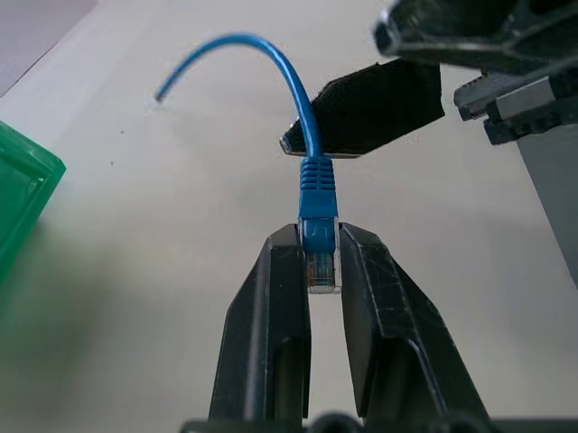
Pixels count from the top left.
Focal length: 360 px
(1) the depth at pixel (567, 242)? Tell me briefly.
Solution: Depth: 0.222 m.
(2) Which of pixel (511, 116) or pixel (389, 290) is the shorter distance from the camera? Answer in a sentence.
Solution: The nearer one is pixel (389, 290).
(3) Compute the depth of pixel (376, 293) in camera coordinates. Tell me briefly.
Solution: 0.068 m or so.
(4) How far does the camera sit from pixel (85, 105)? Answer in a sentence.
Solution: I'd estimate 0.254 m.
